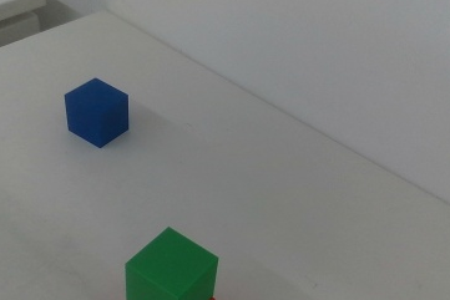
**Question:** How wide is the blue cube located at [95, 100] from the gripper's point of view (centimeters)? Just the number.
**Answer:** 7.8

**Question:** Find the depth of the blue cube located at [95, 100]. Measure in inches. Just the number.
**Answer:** 24.8

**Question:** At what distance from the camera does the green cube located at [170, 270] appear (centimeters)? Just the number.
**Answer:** 41.6

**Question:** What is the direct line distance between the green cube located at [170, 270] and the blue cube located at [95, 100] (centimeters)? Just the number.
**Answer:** 28.8

